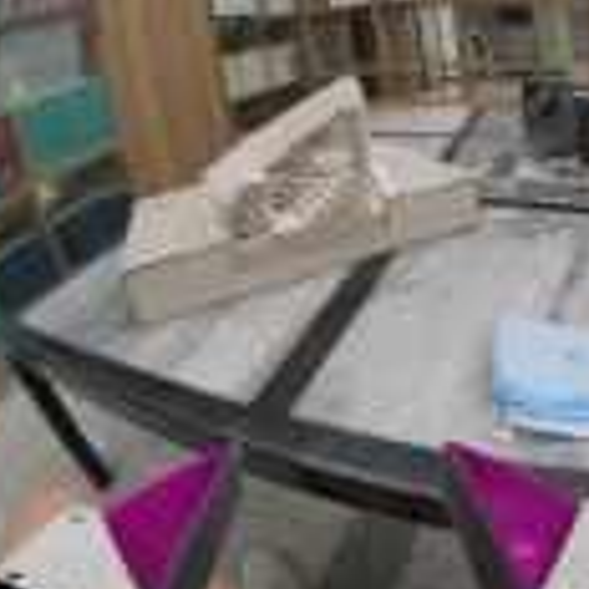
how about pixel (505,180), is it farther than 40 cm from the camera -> Yes.
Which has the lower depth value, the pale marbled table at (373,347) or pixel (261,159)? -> The pale marbled table at (373,347).
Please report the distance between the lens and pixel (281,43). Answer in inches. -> 108.4 in.
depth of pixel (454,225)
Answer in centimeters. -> 66.9 cm.
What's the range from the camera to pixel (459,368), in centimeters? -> 41.9 cm.
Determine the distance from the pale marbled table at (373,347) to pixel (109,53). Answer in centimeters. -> 172.4 cm.
